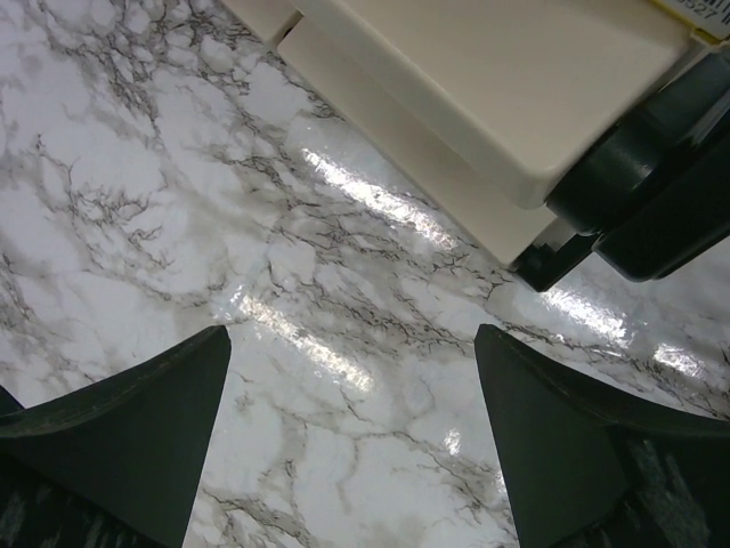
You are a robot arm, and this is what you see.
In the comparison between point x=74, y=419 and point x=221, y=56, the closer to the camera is point x=74, y=419.
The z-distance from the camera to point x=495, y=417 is 12.7 cm.
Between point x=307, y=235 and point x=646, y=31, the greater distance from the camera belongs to point x=307, y=235.
